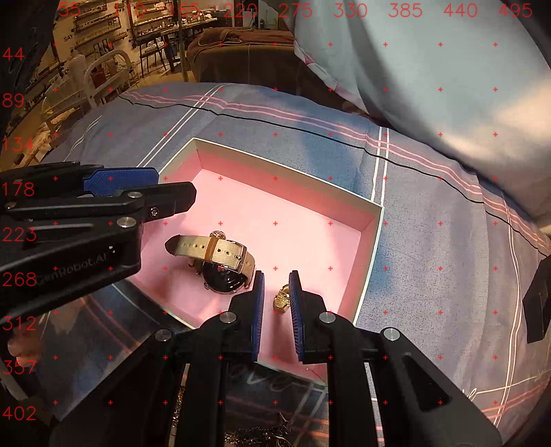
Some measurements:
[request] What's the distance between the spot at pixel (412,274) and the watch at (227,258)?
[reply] 7.3 inches
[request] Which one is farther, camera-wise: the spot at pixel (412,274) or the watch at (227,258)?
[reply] the spot at pixel (412,274)
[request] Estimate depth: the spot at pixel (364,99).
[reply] 14.9 inches
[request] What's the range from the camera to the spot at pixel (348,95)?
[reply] 15.3 inches
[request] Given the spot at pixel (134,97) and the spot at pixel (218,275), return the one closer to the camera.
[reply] the spot at pixel (218,275)
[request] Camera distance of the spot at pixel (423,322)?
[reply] 6.3 inches
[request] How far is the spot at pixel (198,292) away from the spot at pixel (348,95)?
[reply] 18.4 inches
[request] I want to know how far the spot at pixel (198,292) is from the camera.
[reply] 6.8 inches
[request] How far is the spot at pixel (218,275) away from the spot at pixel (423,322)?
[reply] 8.2 inches
